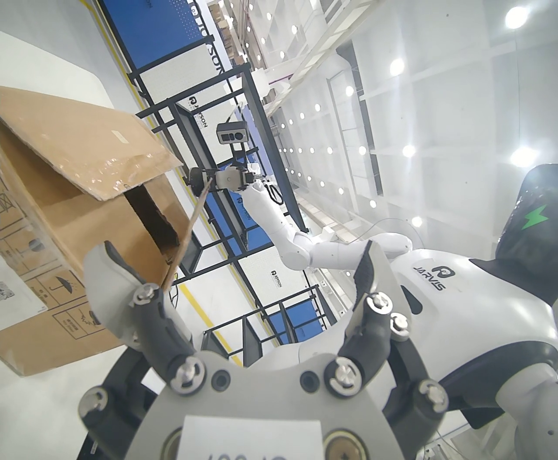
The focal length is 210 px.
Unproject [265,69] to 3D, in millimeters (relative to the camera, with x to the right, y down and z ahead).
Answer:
(-33, -4185, 5149)

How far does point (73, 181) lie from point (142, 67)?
10.882 feet

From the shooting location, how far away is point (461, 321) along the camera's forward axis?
0.971 feet

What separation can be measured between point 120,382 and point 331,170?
6.810 metres

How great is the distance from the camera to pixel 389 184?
5.065 m

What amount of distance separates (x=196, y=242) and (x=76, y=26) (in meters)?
2.285

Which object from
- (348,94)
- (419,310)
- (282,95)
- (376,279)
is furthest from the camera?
(282,95)

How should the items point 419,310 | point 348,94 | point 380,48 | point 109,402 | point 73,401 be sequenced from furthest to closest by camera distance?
1. point 348,94
2. point 380,48
3. point 419,310
4. point 73,401
5. point 109,402

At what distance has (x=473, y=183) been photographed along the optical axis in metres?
3.606

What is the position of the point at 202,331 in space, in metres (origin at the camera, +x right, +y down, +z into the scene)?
(-0.574, 0.884, 1.863)

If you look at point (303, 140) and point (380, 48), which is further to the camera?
point (303, 140)

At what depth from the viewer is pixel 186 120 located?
3.371 ft

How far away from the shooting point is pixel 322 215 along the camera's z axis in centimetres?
696.4

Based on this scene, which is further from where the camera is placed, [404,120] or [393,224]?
[393,224]

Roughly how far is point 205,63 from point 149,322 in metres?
3.330

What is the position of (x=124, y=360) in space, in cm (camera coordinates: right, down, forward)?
(-5.6, 5.0, 7.9)

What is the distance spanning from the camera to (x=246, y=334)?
1.614 meters

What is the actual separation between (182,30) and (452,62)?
4057 mm

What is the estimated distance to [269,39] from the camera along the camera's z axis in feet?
15.664

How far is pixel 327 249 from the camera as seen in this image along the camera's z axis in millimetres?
625

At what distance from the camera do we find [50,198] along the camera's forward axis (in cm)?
15.4

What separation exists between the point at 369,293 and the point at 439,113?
5117 mm

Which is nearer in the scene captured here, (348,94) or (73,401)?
(73,401)
